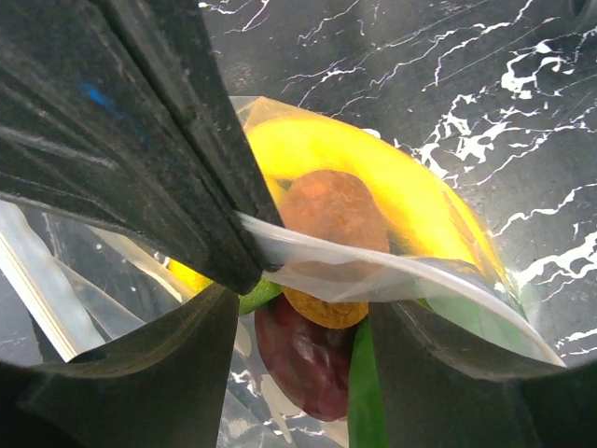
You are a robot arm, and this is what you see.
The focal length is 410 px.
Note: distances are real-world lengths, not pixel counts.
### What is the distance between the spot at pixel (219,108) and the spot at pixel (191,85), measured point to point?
About 0.6 cm apart.

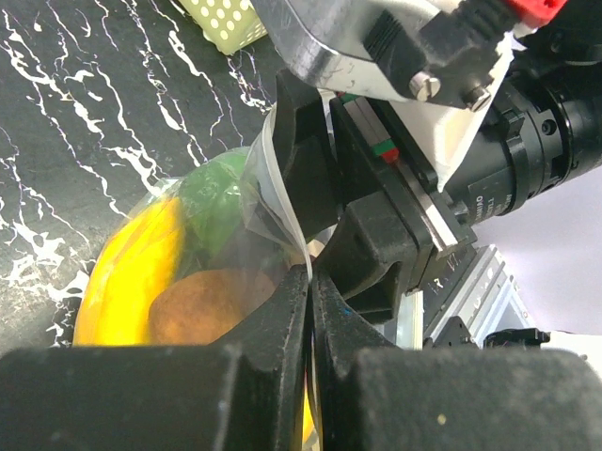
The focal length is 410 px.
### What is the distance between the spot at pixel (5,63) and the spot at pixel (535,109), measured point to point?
About 36.5 cm apart.

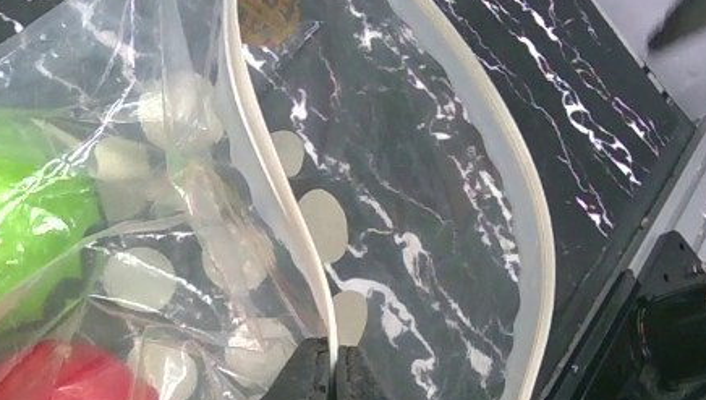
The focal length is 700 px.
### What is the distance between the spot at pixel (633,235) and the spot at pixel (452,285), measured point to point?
About 20.7 cm apart.

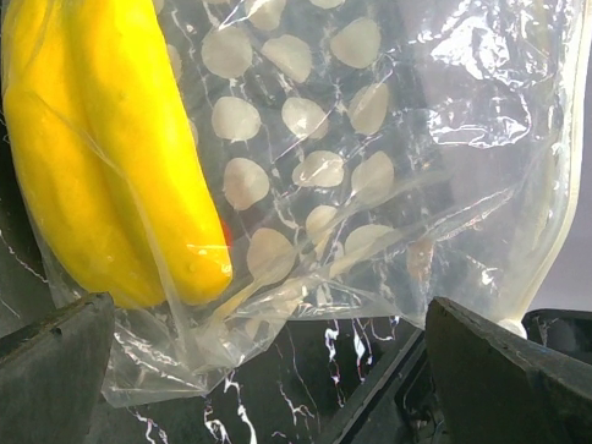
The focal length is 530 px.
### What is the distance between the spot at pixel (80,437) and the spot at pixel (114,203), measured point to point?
About 9.4 cm apart.

